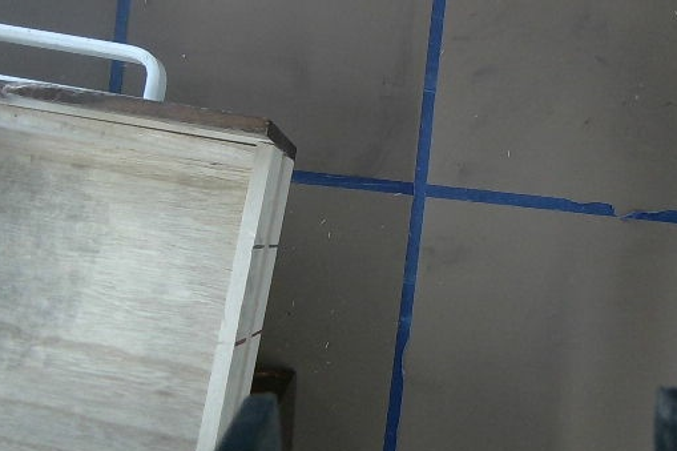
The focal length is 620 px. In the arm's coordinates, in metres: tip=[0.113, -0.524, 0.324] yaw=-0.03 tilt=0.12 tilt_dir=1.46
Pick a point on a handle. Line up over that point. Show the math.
Handle: at (33, 37)
Spot straight below the gripper: (432, 264)
Error right in the picture ≈ -0.235 m
Error up in the picture ≈ 0.152 m
Picture right, in the arm's axes = (cos(yaw), sin(yaw)) = (cos(-0.03), sin(-0.03)) = (1.000, -0.030)
Picture up, in the arm's axes = (-sin(yaw), cos(yaw)) = (0.030, 1.000)
Move = error right · picture right + error up · picture up = -0.235 · (1.000, -0.030) + 0.152 · (0.030, 1.000) = (-0.230, 0.159) m
New position = tip + move = (0.113, -0.524) + (-0.230, 0.159) = (-0.117, -0.365) m
Length of the move = √((-0.230)² + 0.159²) = 0.280 m
Lined up before moving (within 0.02 m)? 0.280 ≥ 0.02, so no
